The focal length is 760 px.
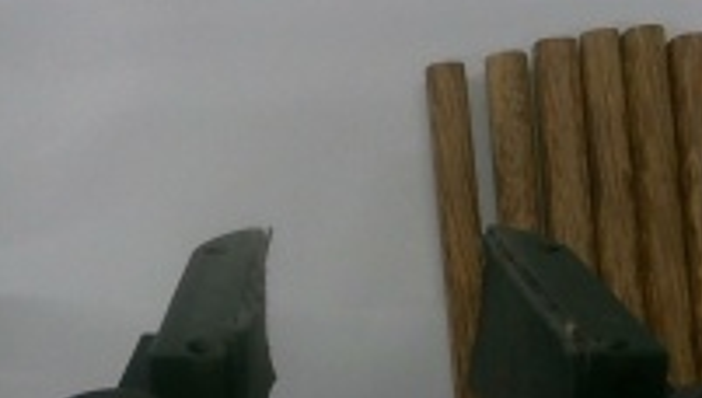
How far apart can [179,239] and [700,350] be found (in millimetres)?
88

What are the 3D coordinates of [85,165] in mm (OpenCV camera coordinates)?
(-50, -6, 141)

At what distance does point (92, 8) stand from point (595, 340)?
11.7 cm

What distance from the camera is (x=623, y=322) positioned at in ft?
0.248

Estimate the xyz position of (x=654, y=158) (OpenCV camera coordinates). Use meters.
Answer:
(0.048, -0.006, 0.125)

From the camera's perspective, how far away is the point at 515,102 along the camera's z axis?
12.9 centimetres

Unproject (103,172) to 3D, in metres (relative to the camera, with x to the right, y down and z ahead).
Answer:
(-0.047, -0.005, 0.141)

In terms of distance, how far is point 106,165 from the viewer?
14.1 centimetres

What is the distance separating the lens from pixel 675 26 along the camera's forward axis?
13.6 cm

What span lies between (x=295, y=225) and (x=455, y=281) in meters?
0.030

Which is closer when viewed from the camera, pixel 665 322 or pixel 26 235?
pixel 665 322

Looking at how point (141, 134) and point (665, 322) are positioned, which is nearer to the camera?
point (665, 322)

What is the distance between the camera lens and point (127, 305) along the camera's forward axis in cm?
13.5

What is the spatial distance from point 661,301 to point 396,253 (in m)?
0.043

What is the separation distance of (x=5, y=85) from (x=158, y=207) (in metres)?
0.041

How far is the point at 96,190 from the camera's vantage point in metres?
0.140

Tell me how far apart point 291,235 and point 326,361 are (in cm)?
2.3

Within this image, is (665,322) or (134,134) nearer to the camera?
(665,322)

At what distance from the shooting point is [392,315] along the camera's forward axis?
130 millimetres

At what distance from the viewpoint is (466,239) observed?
0.425 feet

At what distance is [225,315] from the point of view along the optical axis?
0.078 m
